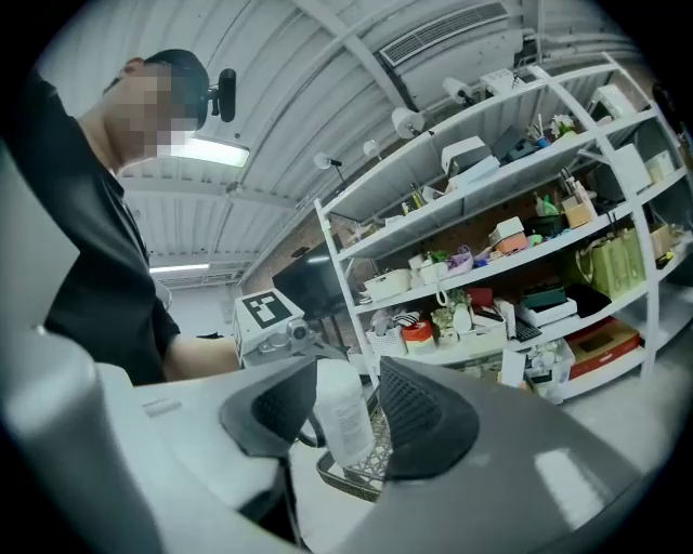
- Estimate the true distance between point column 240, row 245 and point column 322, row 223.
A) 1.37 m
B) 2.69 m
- B
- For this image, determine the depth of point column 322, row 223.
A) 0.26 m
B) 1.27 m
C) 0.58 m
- B
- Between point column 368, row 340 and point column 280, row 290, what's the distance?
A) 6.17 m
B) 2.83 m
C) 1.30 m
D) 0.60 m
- C
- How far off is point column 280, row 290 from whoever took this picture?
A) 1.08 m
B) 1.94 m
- B
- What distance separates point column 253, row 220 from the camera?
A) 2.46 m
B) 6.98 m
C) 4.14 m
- A
